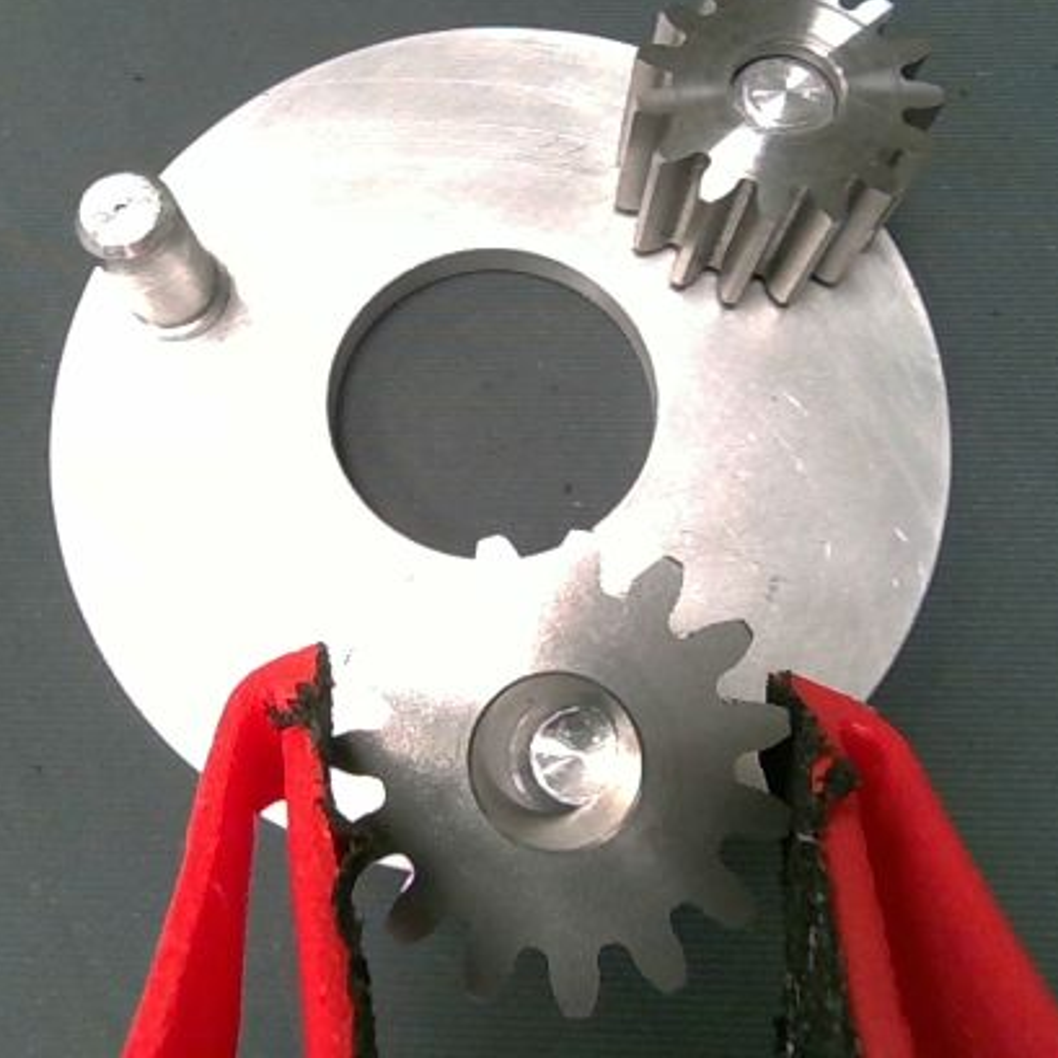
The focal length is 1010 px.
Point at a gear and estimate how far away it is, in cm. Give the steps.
Location: (777, 115)
Opposite edges: (634, 66), (895, 203)
Size in pixels = √((895 - 634)² + (203 - 66)²) = 295 px
Actual size ≈ 3.9 cm
Depth = focal length · actual size / size in pixels = 1010 · 3.9 / 295 = 13.4 cm
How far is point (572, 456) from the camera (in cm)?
15.5
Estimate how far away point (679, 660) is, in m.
0.09
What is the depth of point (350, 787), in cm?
9.6
